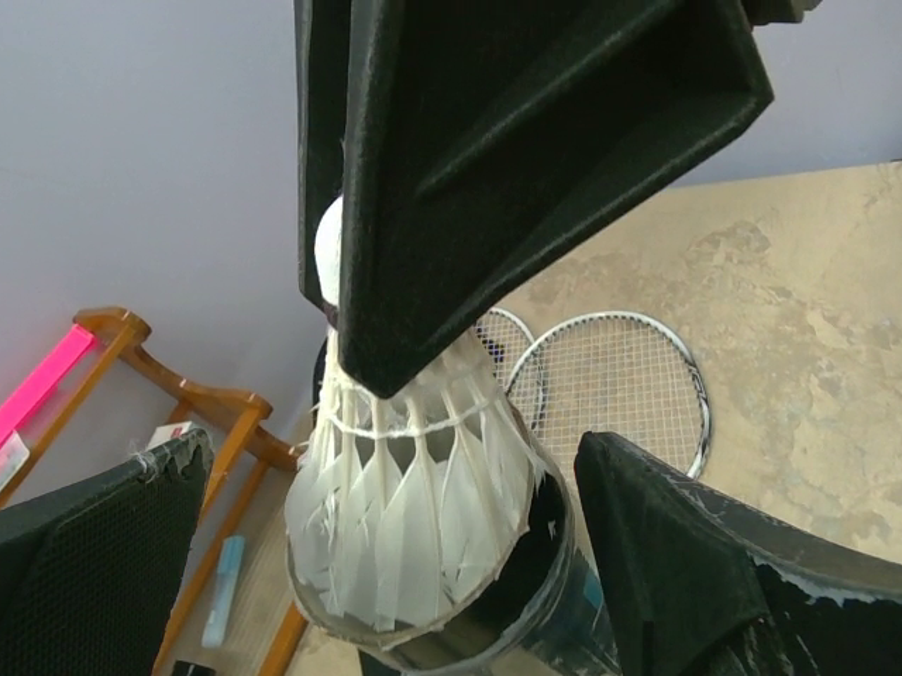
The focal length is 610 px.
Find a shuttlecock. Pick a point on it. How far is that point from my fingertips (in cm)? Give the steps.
Where the fingertips would meet: at (406, 446), depth ≈ 14.8 cm
Shuttlecock: at (419, 471), depth ≈ 11.9 cm
Forward = object depth - fingertip depth = 11.9 - 14.8 = -2.9 cm
Right of the fingertips ≈ 0.4 cm
Down from the fingertips ≈ 0.0 cm
Distance = √(forward² + right² + down²) = √((-2.9)² + 0.4² + 0.0²) = 2.9 cm
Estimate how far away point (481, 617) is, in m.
0.126
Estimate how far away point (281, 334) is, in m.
0.811
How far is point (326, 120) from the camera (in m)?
0.114
